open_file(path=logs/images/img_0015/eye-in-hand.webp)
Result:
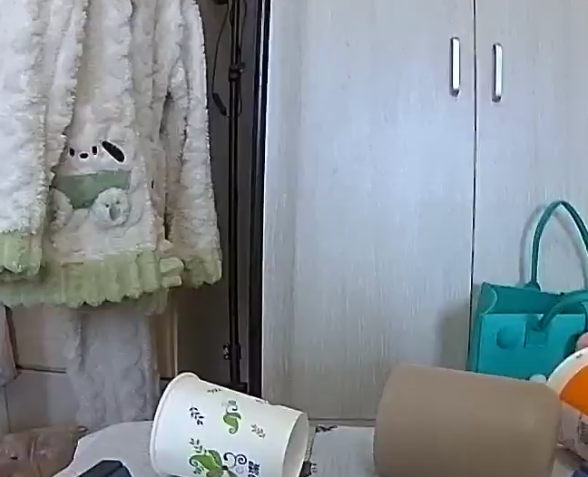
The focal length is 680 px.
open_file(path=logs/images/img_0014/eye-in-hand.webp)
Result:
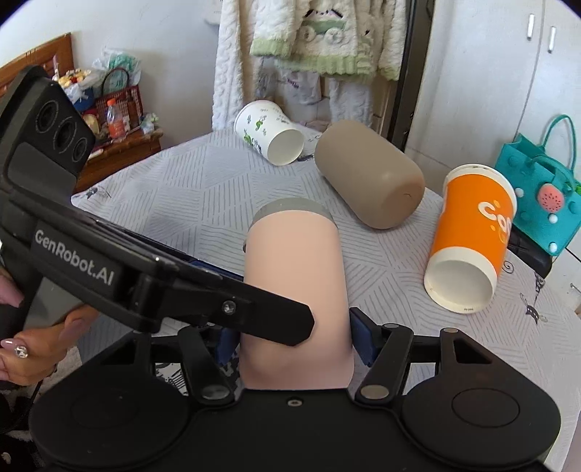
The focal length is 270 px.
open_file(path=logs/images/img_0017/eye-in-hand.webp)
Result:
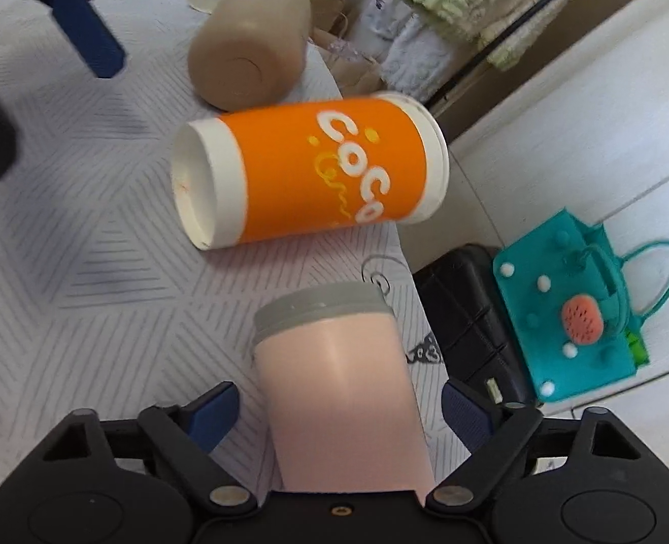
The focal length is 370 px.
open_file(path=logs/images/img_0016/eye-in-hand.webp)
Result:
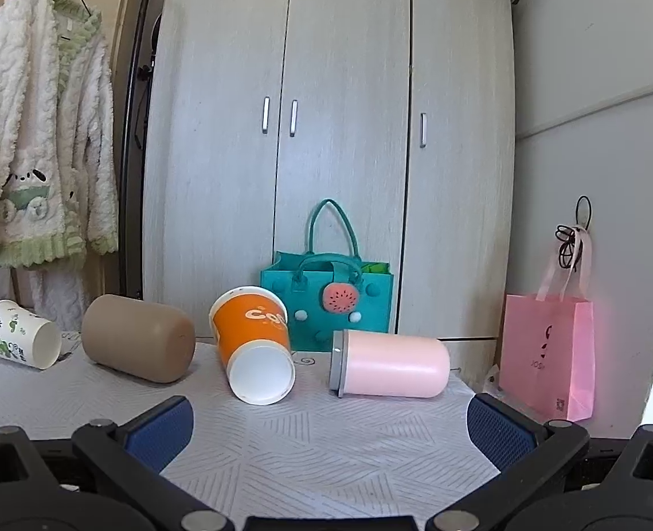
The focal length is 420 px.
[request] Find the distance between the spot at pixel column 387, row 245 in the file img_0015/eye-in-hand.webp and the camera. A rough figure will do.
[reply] 109 centimeters
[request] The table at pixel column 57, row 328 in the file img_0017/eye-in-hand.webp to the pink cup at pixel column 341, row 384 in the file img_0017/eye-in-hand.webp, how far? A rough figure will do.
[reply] 12 centimeters
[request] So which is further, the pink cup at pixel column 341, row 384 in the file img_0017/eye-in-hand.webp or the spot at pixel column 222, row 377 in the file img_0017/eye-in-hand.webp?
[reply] The spot at pixel column 222, row 377 in the file img_0017/eye-in-hand.webp
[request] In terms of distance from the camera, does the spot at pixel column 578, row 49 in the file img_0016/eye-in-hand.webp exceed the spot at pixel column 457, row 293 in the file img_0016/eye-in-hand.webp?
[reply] No
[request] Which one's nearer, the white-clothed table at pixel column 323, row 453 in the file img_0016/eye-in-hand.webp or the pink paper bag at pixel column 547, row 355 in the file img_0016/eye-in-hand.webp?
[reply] The white-clothed table
